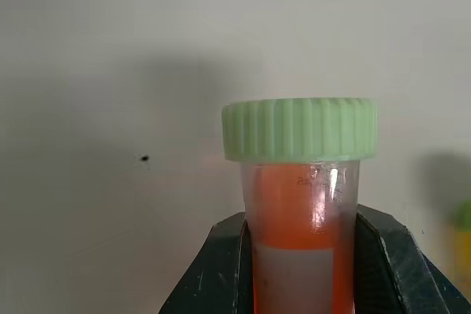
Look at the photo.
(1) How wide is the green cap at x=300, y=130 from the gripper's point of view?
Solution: The green cap at x=300, y=130: about 12 millimetres.
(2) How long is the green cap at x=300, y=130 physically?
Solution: That's around 32 millimetres.
